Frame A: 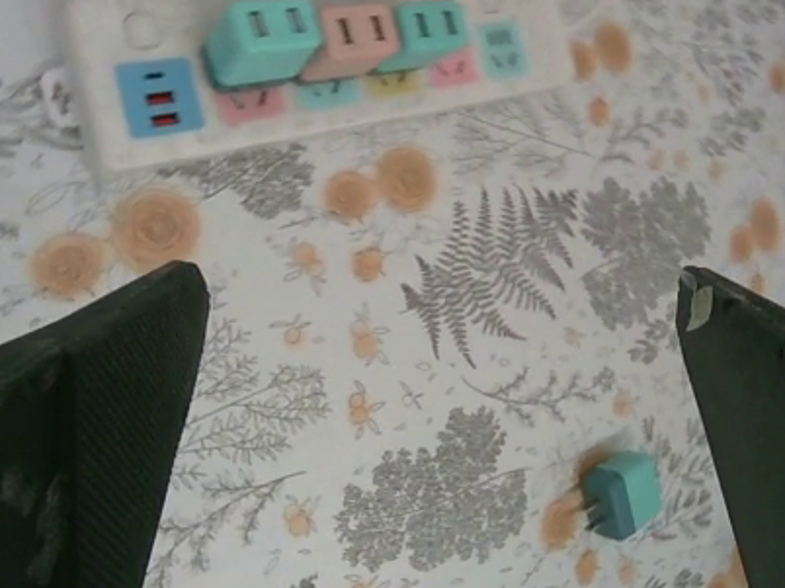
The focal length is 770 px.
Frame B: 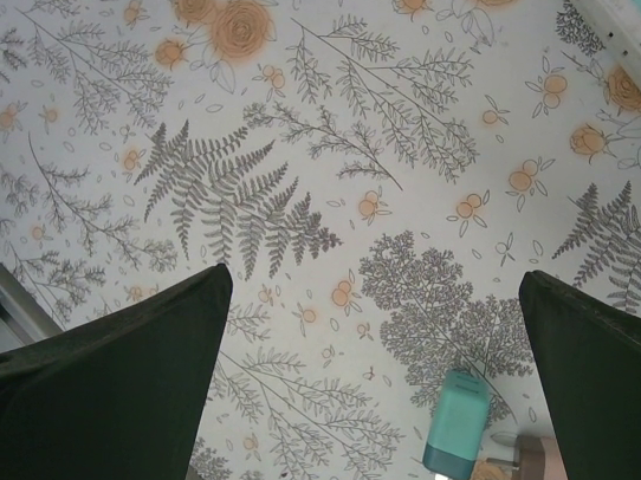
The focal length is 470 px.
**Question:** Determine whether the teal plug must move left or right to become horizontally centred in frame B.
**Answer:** left

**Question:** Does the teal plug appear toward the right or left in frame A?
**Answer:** right

